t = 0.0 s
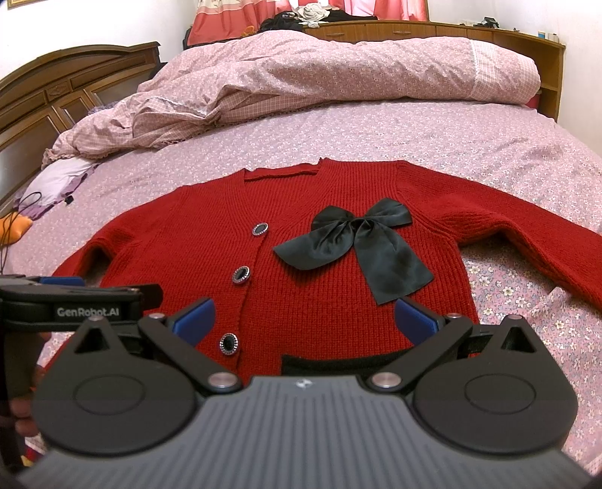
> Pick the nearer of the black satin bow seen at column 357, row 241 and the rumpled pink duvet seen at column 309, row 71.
the black satin bow
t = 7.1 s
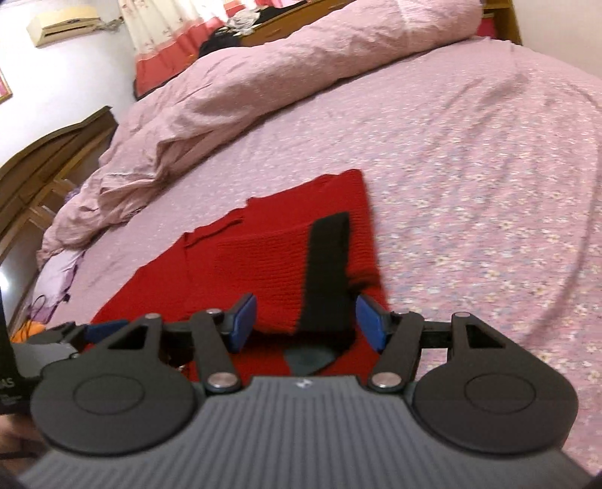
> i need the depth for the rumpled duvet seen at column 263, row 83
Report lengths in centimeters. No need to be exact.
62 centimeters
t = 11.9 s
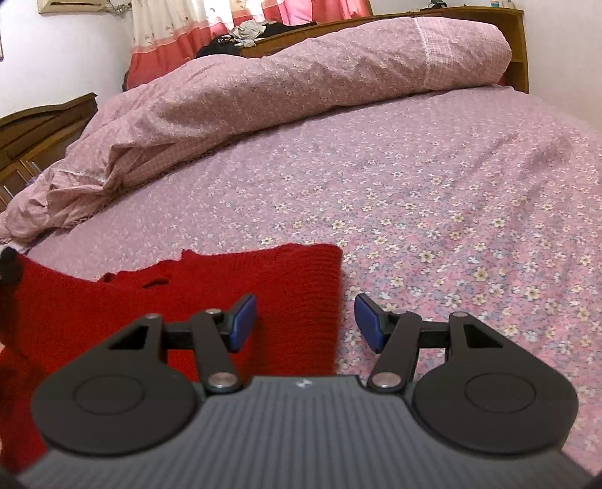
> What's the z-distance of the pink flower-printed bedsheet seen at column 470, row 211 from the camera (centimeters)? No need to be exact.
22 centimeters
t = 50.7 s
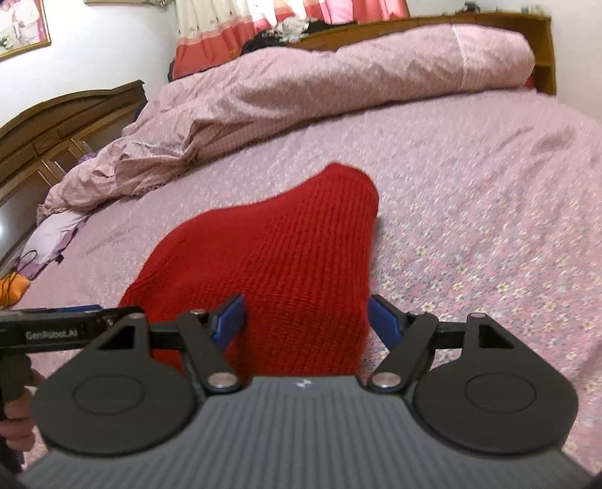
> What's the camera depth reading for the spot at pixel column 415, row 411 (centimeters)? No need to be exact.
5 centimeters
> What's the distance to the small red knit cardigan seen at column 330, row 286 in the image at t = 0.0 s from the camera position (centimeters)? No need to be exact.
26 centimeters
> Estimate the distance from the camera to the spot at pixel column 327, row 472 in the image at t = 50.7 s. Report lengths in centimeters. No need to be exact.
3 centimeters
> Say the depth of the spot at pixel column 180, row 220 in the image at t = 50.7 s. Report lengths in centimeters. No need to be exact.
50 centimeters
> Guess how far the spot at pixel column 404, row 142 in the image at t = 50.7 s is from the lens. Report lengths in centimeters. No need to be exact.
45 centimeters
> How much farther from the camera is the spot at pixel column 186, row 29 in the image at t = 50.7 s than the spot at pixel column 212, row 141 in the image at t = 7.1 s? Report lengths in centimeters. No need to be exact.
131 centimeters
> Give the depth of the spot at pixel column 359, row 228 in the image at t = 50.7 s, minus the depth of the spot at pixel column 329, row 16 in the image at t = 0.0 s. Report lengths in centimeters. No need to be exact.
-173 centimeters
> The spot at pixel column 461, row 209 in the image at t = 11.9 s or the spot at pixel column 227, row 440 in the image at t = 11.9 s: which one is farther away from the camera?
the spot at pixel column 461, row 209 in the image at t = 11.9 s
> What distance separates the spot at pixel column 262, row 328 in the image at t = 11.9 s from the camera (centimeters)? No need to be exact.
15 centimeters
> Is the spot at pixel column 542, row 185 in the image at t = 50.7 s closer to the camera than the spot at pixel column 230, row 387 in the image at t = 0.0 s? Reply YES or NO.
NO
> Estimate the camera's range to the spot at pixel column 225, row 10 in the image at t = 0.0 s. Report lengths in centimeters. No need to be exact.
198 centimeters
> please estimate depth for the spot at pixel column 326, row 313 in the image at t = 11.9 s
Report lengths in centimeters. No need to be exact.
15 centimeters
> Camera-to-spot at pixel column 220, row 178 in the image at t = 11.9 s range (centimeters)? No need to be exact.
45 centimeters
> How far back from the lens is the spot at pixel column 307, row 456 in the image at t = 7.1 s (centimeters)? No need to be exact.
4 centimeters
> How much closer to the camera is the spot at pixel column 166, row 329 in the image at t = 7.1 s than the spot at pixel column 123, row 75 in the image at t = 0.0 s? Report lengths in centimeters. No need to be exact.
129 centimeters
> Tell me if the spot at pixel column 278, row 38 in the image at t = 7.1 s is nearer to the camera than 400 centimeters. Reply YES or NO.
YES
